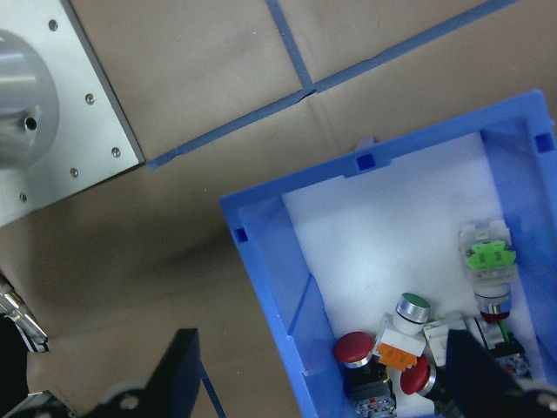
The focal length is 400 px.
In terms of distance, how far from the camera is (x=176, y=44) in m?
0.39

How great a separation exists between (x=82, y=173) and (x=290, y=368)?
0.31m

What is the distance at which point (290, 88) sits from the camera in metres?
0.38

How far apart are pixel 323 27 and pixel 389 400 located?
1.101 feet

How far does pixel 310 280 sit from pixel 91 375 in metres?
0.33

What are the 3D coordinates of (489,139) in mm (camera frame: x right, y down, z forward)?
(162, -54, 315)

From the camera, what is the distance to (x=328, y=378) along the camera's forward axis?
331 mm

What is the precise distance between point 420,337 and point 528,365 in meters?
0.09

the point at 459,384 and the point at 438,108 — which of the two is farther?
the point at 438,108

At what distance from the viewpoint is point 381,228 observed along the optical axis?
0.36 metres

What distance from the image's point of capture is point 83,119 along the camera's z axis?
41.7cm

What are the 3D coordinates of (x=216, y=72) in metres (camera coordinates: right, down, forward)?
(-0.064, -0.132, 0.389)

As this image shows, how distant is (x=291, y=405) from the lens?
17.67 inches

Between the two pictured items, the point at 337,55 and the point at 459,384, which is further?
the point at 337,55

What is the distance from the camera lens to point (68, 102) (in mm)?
413

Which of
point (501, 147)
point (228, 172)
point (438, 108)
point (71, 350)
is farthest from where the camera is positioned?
point (71, 350)

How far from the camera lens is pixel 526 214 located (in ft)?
0.92

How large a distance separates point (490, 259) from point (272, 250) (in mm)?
176

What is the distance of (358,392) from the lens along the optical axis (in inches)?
14.06

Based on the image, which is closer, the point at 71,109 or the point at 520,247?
the point at 520,247

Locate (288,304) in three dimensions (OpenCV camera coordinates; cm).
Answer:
(0.5, 7.0, 29.8)

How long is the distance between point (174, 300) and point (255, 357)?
0.11 metres

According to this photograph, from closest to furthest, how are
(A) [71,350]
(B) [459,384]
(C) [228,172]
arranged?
(B) [459,384] < (C) [228,172] < (A) [71,350]
